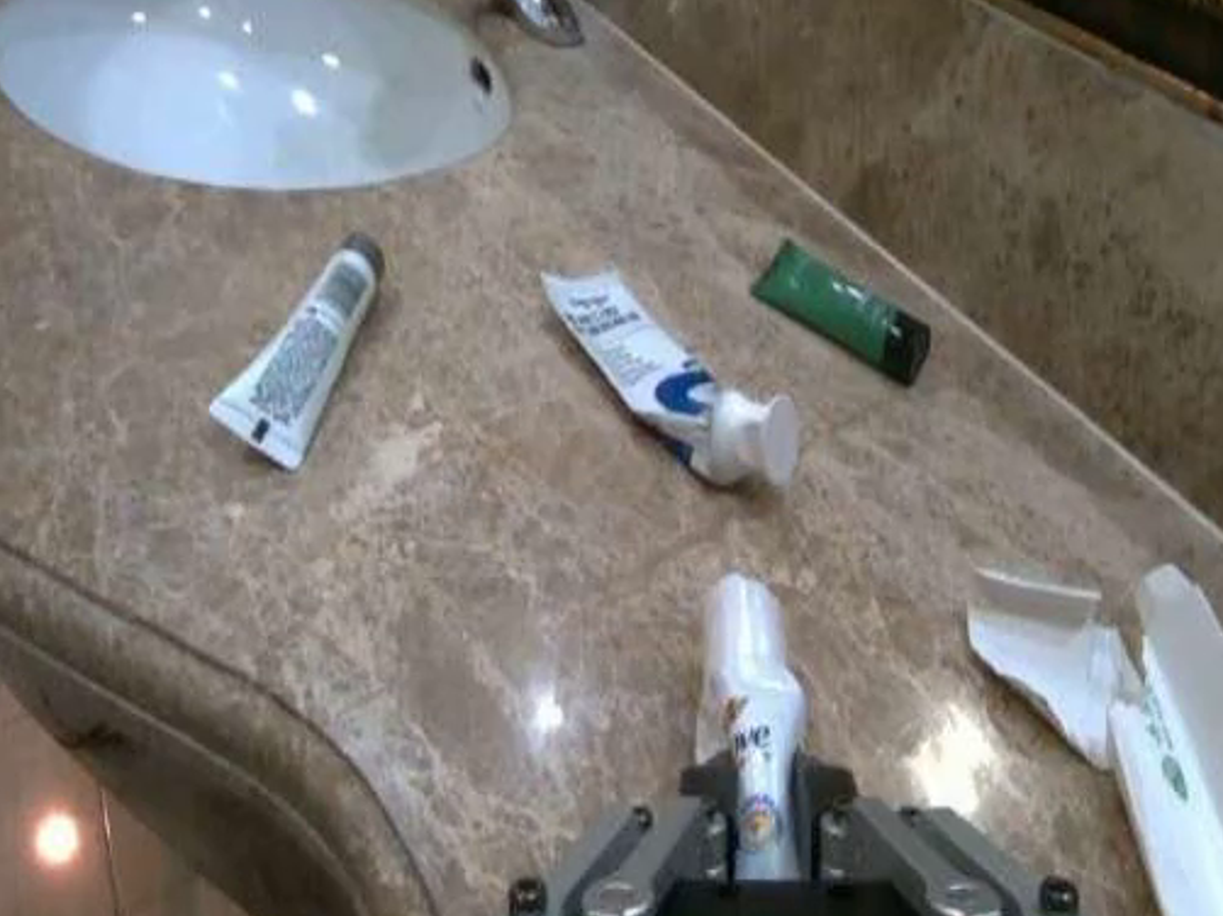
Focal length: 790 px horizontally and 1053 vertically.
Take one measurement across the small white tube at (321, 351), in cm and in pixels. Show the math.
Actual size ~ 9.9 cm
Opposite edges: (248, 443), (384, 274)
Size in pixels = sqrt((384 - 248)**2 + (443 - 274)**2) = 217 px
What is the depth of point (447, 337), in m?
0.38
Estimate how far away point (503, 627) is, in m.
0.28
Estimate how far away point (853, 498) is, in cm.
35.6
